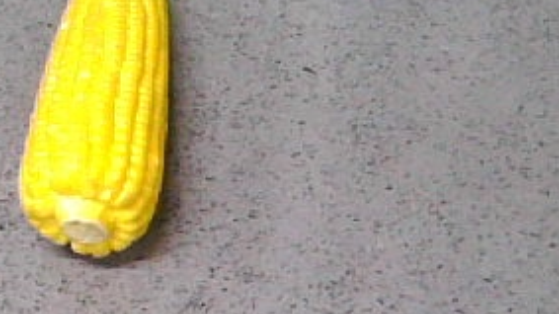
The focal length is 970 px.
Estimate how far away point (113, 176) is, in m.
0.337
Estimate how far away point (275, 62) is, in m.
0.438
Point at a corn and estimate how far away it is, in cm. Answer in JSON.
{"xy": [101, 107], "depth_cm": 35.4}
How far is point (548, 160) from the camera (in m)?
0.390
